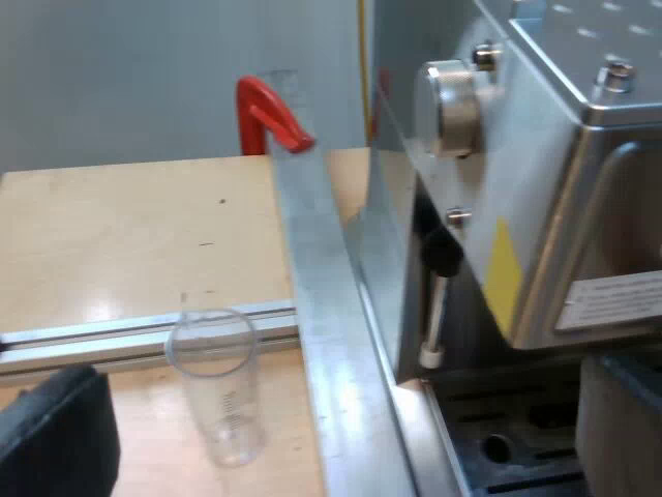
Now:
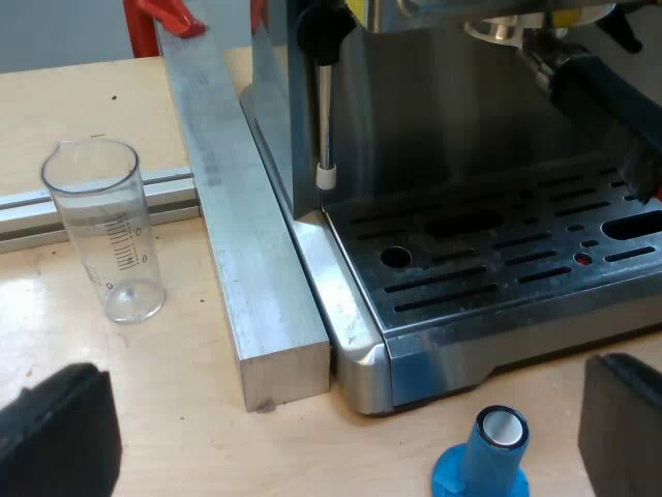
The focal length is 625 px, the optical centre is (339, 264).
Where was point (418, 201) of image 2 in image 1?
[519, 377]
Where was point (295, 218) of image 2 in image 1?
[395, 384]
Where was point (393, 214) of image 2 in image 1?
[493, 392]
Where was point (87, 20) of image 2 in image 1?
[199, 105]
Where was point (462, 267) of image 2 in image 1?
[563, 467]
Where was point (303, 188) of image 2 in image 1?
[406, 359]
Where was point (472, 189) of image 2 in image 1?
[575, 367]
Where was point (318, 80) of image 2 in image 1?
[436, 286]
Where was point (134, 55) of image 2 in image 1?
[243, 151]
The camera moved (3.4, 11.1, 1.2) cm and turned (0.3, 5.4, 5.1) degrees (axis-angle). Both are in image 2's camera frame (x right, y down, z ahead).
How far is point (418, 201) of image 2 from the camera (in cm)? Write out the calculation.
Match in image 1: (519, 377)
Lens distortion: small
Corrected for the turn = (519, 377) rotated by (-0.3, -5.4, -5.1) degrees = (466, 364)
Disparity in y = 364 - 201 = 163 px
Pixels from centre = 364 - 264 = 100 px
Depth = (focal length · move down - pixels from centre · move ahead) / disparity = (625 · 11.1 - 100 · 1.2) / 163 = (6937.5 - 120) / 163 = 6817.5 / 163 = 41.8 cm
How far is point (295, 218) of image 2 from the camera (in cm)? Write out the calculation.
Match in image 1: (395, 384)
Lens distortion: small
Corrected for the turn = (395, 384) rotated by (-0.3, -5.4, -5.1) degrees = (347, 384)
Disparity in y = 384 - 218 = 166 px
Pixels from centre = 384 - 264 = 120 px
Depth = (focal length · move down - pixels from centre · move ahead) / disparity = (625 · 11.1 - 120 · 1.2) / 166 = (6937.5 - 144) / 166 = 6793.5 / 166 = 40.9 cm
